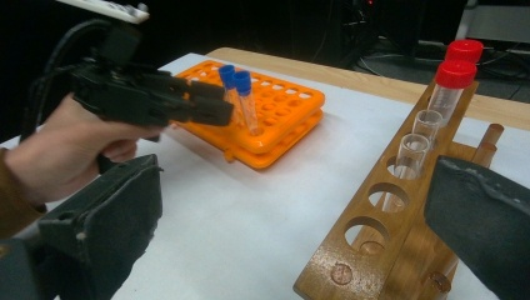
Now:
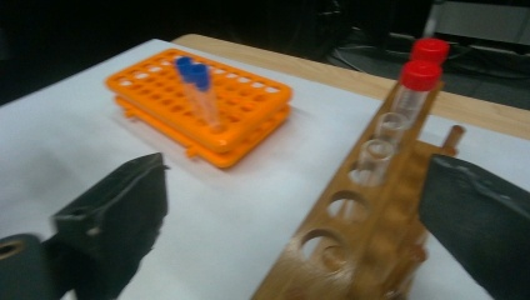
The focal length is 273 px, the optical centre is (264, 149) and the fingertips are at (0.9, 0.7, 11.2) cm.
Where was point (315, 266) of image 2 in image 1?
[357, 253]
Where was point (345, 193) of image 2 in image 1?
[384, 185]
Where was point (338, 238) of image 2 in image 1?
[378, 225]
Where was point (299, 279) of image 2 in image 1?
[344, 259]
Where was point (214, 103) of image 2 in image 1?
[252, 107]
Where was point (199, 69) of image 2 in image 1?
[242, 75]
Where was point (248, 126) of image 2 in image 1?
[283, 129]
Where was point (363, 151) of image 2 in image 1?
[401, 146]
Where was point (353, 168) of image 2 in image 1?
[390, 163]
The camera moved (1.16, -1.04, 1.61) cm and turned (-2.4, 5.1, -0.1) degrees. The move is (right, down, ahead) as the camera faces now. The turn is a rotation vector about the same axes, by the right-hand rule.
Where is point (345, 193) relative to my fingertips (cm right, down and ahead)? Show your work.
Match in image 1: (384, 185)
Lens distortion: small
With the camera's turn undone = (384, 185) rotated by (2.4, -5.1, 0.1) degrees = (356, 173)
Parallax in y = 173 − 193 = -20 px
Pixels from centre = 173 − 149 = 24 px
Depth = (focal length × move down − pixels from centre × move ahead) / parallax = (273 × (-1.04) − 24 × 1.61) / (-20) = (-283.92 − 38.64) / (-20) = -322.56 / (-20) = 16.1 cm
Right of the camera = (x − centre x) × depth / focal length = (345 − 264) × 16.1 / 273 = 4.8 cm
Down from the camera = (y − centre y) × depth / focal length = (193 − 149) × 16.1 / 273 = 2.6 cm
From the fingertips = (right, down, depth) − fingertips = (4.8, 2.6, 16.1) − (0.9, 0.7, 11.2) = (3.9, 1.9, 4.9) cm
If I closed now, would that point be between the fingertips? no
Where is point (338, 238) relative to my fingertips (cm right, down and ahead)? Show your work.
Match in image 1: (378, 225)
Lens distortion: small
With the camera's turn undone = (378, 225) rotated by (2.4, -5.1, 0.1) degrees = (349, 211)
Parallax in y = 211 − 238 = -27 px
Pixels from centre = 211 − 149 = 62 px
Depth = (focal length × move down − pixels from centre × move ahead) / parallax = (273 × (-1.04) − 62 × 1.61) / (-27) = (-283.92 − 99.82) / (-27) = -383.74 / (-27) = 14.2 cm
Right of the camera = (x − centre x) × depth / focal length = (338 − 264) × 14.2 / 273 = 3.8 cm
Down from the camera = (y − centre y) × depth / focal length = (238 − 149) × 14.2 / 273 = 4.6 cm
From the fingertips = (right, down, depth) − fingertips = (3.8, 4.6, 14.2) − (0.9, 0.7, 11.2) = (2.9, 3.9, 3.0) cm
If I closed now, would that point be between the fingertips? no
